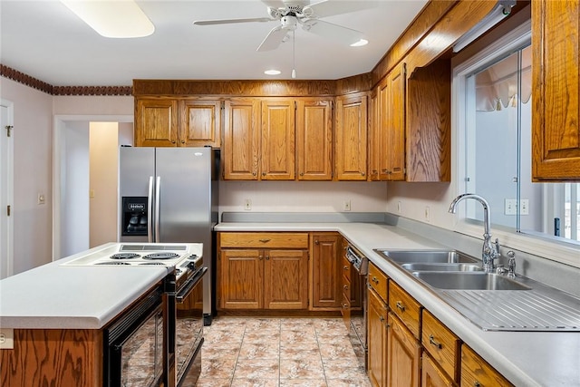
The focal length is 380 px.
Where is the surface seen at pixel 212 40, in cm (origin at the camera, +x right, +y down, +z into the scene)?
(-58, -115, 284)

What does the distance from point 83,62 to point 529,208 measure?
12.1 feet

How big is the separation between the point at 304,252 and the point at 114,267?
7.04ft

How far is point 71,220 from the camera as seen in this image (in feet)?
16.3

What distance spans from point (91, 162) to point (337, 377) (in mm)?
5345

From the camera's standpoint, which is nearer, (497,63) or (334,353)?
(497,63)

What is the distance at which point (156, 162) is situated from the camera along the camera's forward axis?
3.58 m

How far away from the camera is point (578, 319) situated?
1.19m

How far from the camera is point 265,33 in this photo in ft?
8.94

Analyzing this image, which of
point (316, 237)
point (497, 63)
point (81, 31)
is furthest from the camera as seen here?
point (316, 237)

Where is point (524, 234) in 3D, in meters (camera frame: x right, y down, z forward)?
(1.14, 0.20, 1.84)

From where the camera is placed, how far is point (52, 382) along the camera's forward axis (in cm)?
117

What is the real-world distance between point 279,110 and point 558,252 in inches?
115

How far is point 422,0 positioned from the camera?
223 cm

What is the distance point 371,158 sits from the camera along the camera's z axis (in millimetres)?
3727

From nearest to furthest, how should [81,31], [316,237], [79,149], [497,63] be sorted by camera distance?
[497,63] < [81,31] < [316,237] < [79,149]

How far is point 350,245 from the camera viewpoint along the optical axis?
310 centimetres

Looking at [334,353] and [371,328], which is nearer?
[371,328]

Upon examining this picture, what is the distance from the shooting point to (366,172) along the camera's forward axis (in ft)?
12.5

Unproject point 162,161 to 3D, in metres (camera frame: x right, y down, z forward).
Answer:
(-1.21, -0.30, 3.58)

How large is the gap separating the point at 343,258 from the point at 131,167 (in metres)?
2.17

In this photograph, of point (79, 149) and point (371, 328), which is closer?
point (371, 328)

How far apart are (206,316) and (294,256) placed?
101 cm
